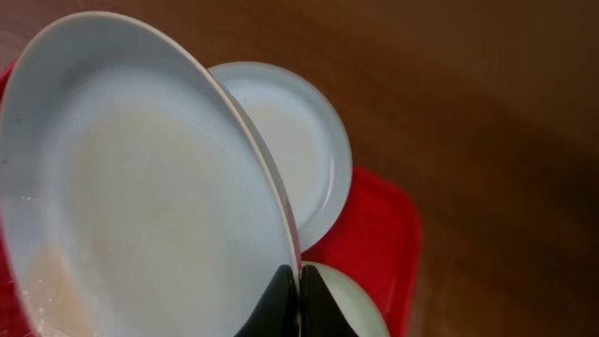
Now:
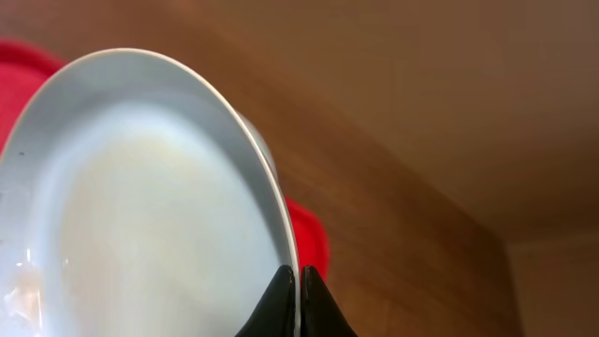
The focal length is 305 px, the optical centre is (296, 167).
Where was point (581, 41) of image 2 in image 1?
out of view
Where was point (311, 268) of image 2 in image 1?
on the gripper
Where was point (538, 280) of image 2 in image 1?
out of view
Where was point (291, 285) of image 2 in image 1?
on the gripper
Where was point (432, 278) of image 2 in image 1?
[582, 257]
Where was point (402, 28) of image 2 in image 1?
out of view
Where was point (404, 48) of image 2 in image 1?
out of view
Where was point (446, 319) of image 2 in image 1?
out of view
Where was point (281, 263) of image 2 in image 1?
on the gripper
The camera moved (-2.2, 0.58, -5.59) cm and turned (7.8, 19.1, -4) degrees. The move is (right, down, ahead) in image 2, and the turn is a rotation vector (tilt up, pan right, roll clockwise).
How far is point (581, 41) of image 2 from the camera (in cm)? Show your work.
In image 1: out of view, so can't triangulate
Depth by eye: about 37.1 cm
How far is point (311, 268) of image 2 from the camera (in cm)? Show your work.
In image 1: it moves with the camera, so can't triangulate
Depth by eye: about 8.9 cm
